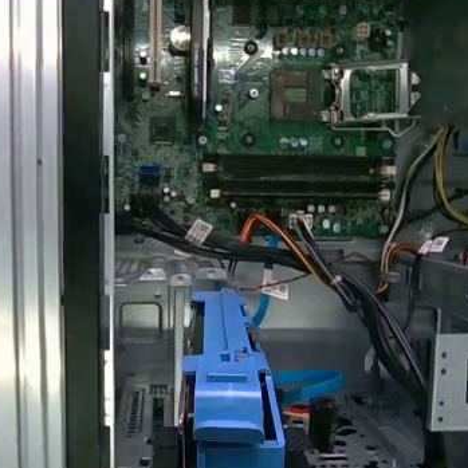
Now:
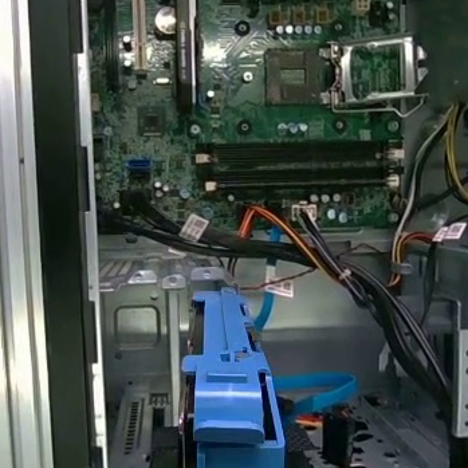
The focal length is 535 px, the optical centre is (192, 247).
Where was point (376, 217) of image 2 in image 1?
[367, 228]
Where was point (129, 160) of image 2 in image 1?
[140, 166]
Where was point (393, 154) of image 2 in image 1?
[386, 170]
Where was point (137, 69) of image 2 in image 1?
[151, 81]
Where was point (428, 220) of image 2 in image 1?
[416, 233]
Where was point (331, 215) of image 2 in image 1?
[326, 224]
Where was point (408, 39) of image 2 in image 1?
[403, 65]
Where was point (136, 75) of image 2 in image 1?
[150, 87]
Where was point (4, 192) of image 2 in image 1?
[22, 190]
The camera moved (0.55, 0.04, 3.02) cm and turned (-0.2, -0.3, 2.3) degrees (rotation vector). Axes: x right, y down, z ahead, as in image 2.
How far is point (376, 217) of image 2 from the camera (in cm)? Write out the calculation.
In image 1: (367, 228)
Lens distortion: small
Without the rotation = (367, 228) rotated by (0.2, 0.3, -2.3) degrees = (369, 219)
Parallax in x = 369 - 376 = -7 px, too small to triangulate
Depth: about 42.4 cm
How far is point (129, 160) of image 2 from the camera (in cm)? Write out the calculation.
In image 1: (140, 166)
Lens distortion: small
Without the rotation = (140, 166) rotated by (0.2, 0.3, -2.3) degrees = (140, 166)
Parallax in x = 140 - 129 = 11 px
Pixels from centre = 140 - 192 = -52 px
Depth = (focal length * move right - pixels from centre * move ahead) / parallax = (535 * 0.55 - (-52) * 3.02) / 11 = (294.25 - (-157.04)) / 11 = 451.29 / 11 = 41.0 cm
